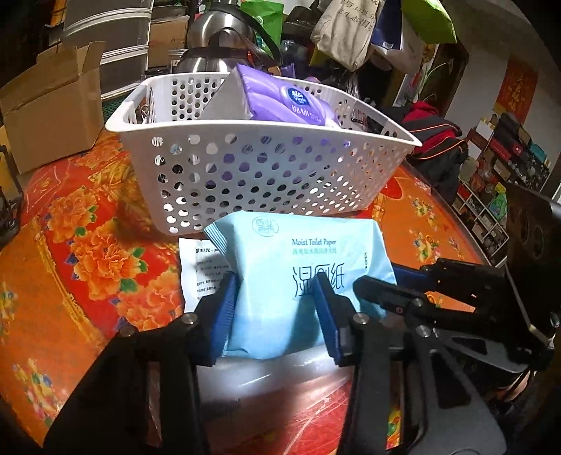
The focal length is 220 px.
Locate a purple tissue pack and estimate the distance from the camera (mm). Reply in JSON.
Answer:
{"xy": [280, 101], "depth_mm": 137}

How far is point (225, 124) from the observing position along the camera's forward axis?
0.113 meters

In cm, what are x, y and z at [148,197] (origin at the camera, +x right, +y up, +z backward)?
(-9.9, 1.9, -14.7)

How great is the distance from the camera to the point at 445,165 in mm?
566

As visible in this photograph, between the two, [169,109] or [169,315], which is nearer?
[169,315]

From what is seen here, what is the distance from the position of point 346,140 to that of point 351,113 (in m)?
0.186

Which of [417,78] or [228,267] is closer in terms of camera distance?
[228,267]

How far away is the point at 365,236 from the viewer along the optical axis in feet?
0.516

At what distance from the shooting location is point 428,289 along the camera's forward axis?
0.131 meters

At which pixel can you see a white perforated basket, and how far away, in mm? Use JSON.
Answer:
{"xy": [267, 174], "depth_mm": 159}

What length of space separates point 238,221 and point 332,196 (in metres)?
0.126

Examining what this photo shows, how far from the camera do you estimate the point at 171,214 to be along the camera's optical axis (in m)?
0.163

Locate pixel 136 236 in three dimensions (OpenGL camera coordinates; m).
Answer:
(-0.141, -0.015, -0.187)

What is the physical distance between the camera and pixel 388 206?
1.026 feet

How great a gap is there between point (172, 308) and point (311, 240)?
124 millimetres

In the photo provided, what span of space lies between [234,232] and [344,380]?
0.147 m

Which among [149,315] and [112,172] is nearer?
[149,315]

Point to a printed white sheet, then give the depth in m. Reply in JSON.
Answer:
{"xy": [196, 266], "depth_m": 0.165}

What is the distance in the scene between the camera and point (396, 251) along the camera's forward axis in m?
0.247

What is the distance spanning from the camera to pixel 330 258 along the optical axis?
5.35 inches

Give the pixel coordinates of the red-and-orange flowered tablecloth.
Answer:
(87, 224)
